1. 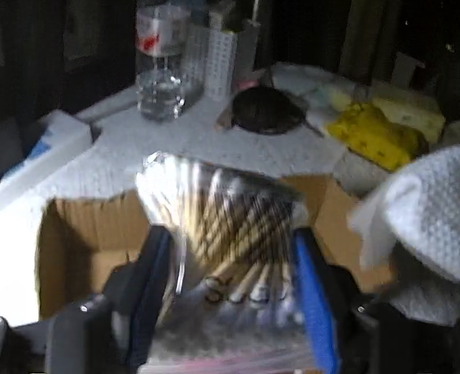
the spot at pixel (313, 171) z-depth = 44.3 centimeters
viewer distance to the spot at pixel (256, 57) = 60.2 centimeters
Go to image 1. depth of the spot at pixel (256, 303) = 11.1 centimeters
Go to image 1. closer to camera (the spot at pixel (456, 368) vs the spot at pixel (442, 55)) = the spot at pixel (456, 368)
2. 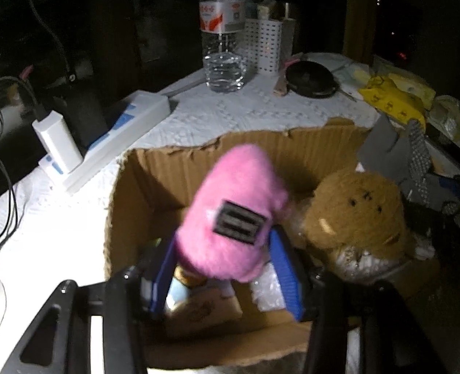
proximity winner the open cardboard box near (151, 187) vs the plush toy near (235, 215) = the plush toy
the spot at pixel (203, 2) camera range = 23.1 centimeters
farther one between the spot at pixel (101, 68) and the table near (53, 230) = the spot at pixel (101, 68)
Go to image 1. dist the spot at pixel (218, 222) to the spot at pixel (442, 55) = 150.6 centimeters
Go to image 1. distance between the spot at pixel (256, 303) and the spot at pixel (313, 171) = 35.0 centimeters
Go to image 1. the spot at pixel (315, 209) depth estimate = 35.2 centimeters
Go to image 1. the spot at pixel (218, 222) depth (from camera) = 11.8 centimeters
